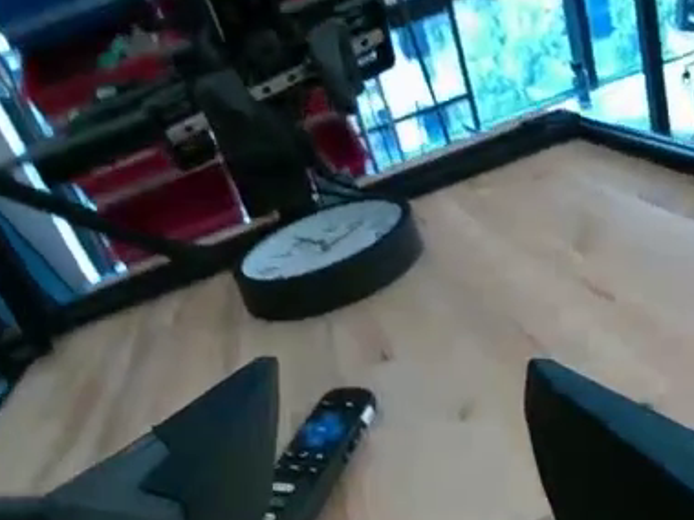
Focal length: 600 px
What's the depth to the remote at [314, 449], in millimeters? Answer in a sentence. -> I'd estimate 349 millimetres.
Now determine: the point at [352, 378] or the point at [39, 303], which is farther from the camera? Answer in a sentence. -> The point at [39, 303] is the farther one.
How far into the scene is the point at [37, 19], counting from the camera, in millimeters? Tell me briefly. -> About 2228 millimetres from the camera.
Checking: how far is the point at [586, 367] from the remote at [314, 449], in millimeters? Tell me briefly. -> 172 millimetres or so.
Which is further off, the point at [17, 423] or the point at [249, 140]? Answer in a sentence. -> My answer is the point at [17, 423].
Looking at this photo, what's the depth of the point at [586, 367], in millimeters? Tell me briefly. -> Maybe 354 millimetres.
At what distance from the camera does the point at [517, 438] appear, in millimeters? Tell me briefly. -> Looks like 319 millimetres.
